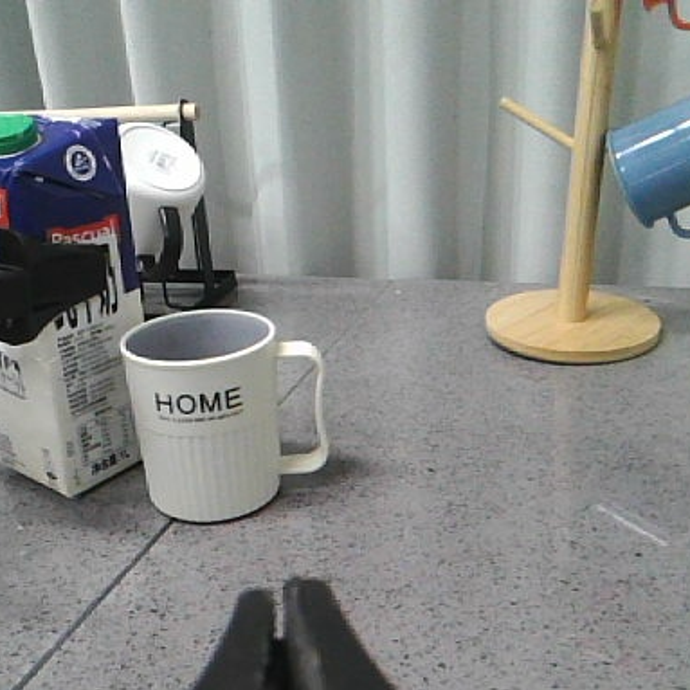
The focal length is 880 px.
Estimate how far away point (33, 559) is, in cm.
46.5
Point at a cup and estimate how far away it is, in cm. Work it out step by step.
Pixel: (220, 424)
Endpoints: (212, 311), (252, 512)
Size in the image = √((252 - 212)² + (512 - 311)²) = 205 px
Real size ≈ 11.6 cm
Depth = focal length × real size / size in the image = 880 × 11.6 / 205 = 49.8 cm
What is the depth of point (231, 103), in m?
0.855
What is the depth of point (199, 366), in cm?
43.6
